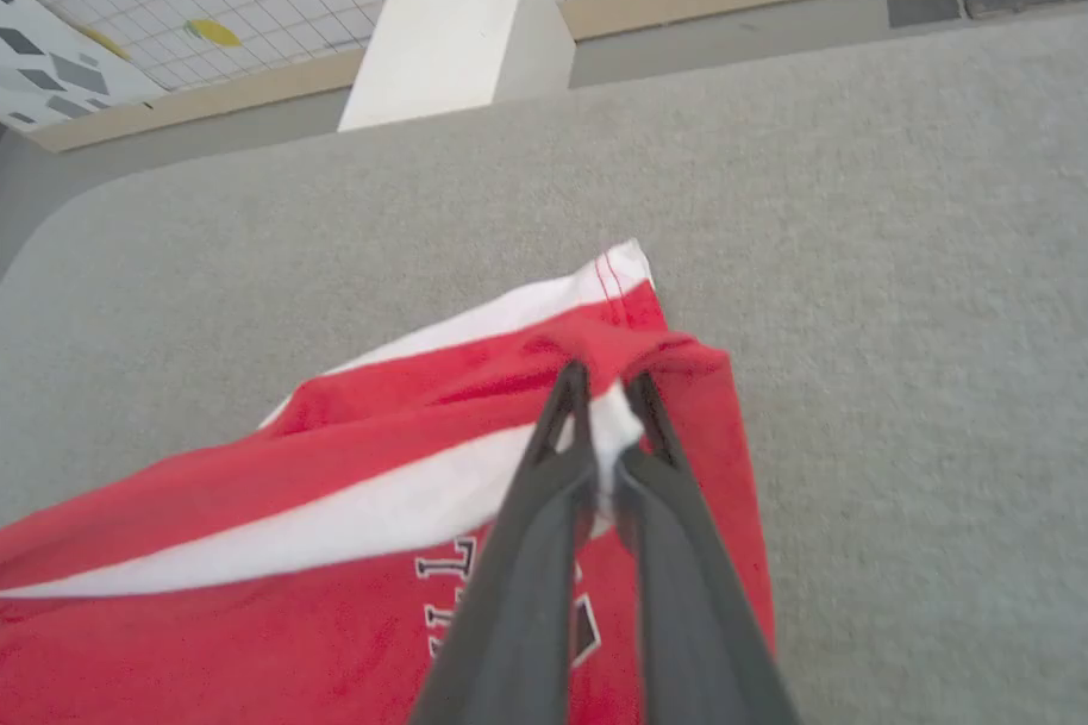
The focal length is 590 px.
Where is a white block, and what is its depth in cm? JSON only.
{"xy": [473, 47], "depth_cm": 62.6}
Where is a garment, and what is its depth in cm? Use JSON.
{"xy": [219, 602], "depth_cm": 19.5}
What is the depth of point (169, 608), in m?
0.199
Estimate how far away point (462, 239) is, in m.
0.242
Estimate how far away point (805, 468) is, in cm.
16.1
